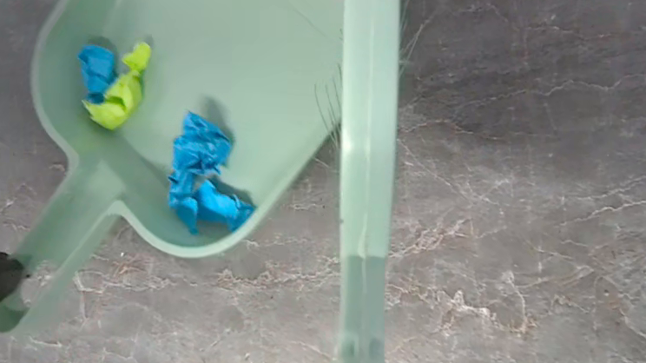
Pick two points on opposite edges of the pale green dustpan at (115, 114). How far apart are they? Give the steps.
Real size ~ 14.0 cm
Edges: (33, 60), (266, 214)
Apparent size = sqrt((266 - 33)**2 + (214 - 60)**2) = 279 px
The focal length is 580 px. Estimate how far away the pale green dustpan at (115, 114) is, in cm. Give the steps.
Distance = focal length * real size / apparent size = 580 * 14.0 / 279 = 29.1 cm
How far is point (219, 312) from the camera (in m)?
0.32
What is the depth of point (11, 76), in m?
0.38
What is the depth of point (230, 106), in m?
0.29
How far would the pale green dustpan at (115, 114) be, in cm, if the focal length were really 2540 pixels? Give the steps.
Distance = focal length * real size / apparent size = 2540 * 14.0 / 279 = 127.5 cm
